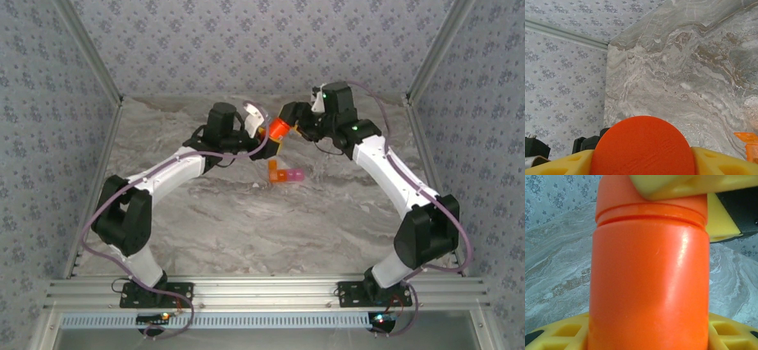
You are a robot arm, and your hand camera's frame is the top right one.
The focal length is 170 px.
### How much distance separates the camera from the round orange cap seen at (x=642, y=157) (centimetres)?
Its depth is about 7.7 cm.

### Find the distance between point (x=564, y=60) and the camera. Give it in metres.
0.721 m, roughly.

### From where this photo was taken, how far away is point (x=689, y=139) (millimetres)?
Depth: 374 mm.

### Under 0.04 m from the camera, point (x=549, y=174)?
No

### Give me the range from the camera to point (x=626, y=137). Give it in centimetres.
8.1 cm from the camera.

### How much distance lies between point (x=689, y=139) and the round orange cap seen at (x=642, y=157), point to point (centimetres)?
Looks like 32.6 cm.

